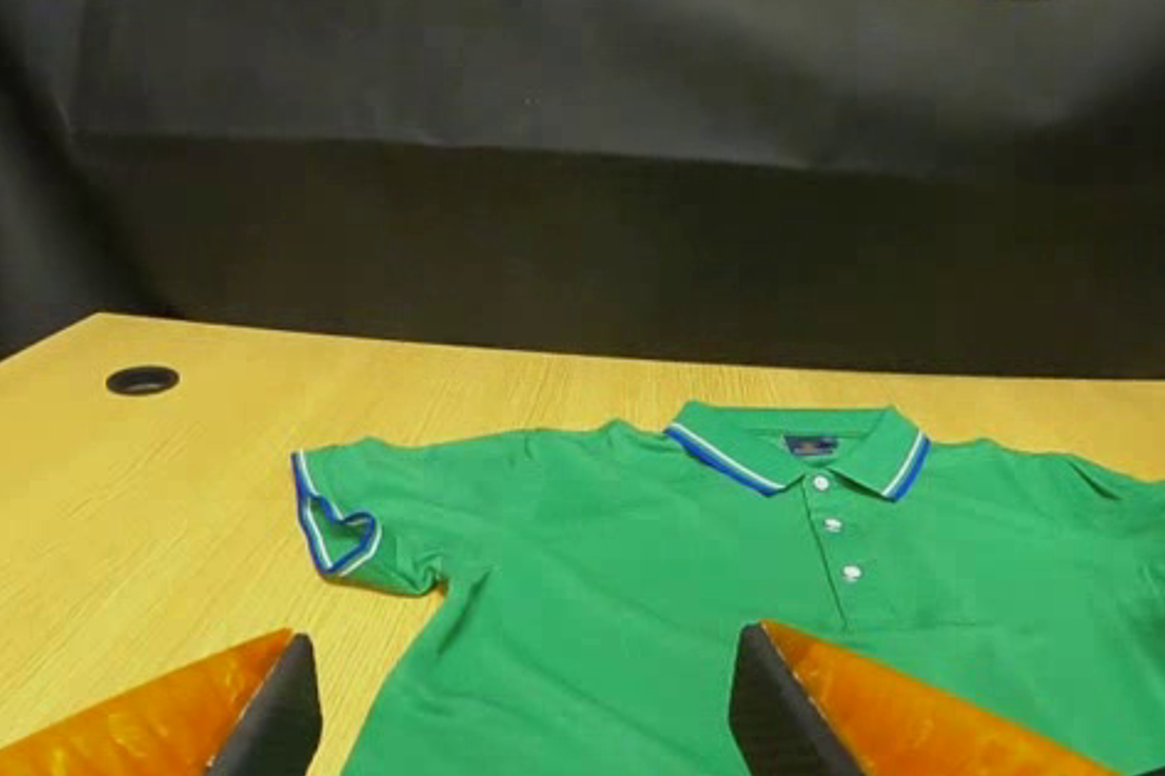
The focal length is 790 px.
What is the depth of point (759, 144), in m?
0.525
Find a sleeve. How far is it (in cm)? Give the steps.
Location: (405, 513)
Endpoints: (295, 520), (512, 512)
Span in pixels = √((512 - 295)² + (520 - 512)²) = 217 px
Physical span ≈ 10.4 cm
Depth = focal length × physical span / span in pixels = 790 × 10.4 / 217 = 37.9 cm
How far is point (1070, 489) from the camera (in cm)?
37.2
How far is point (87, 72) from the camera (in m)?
0.577
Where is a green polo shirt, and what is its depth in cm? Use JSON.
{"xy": [843, 533], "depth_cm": 35.3}
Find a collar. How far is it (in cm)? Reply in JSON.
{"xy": [732, 434], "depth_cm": 44.5}
